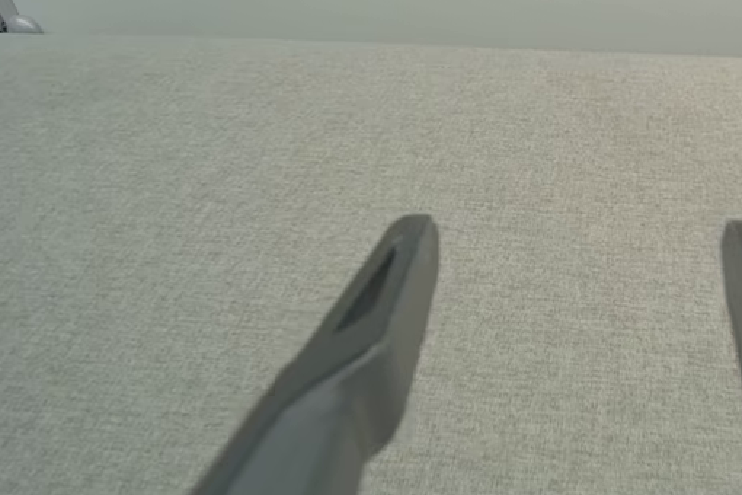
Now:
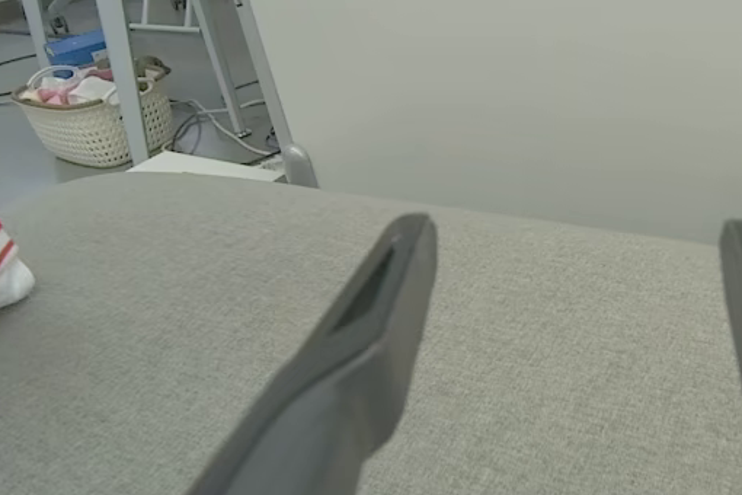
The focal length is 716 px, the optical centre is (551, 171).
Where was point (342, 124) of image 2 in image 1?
out of view
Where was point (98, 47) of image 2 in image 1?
out of view
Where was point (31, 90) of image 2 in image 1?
out of view
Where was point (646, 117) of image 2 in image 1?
out of view
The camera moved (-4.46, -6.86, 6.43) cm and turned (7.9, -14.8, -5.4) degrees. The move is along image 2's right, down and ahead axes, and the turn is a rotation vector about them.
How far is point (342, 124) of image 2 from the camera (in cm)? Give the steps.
Match in image 1: out of view, so can't triangulate
Depth ≈ 83.5 cm
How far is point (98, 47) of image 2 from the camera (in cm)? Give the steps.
Match in image 1: out of view, so can't triangulate
Depth ≈ 164.5 cm
